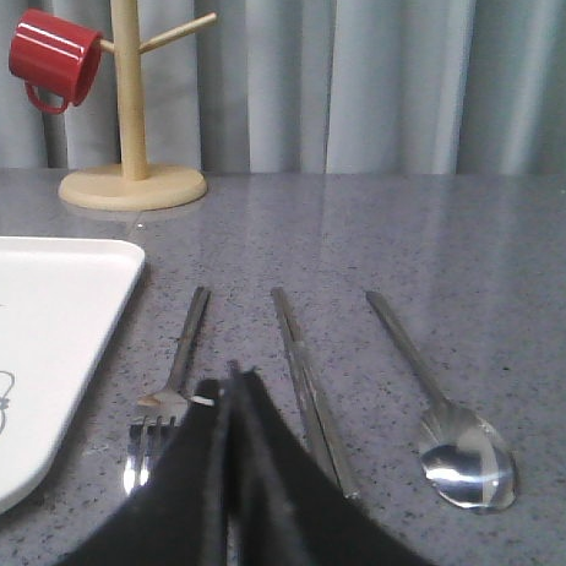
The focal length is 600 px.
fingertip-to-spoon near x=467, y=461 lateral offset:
Right: 10 cm.
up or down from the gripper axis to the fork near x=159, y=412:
Down.
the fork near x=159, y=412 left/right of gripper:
Left.
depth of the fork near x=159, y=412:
28 cm.
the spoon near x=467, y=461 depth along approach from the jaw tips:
10 cm.
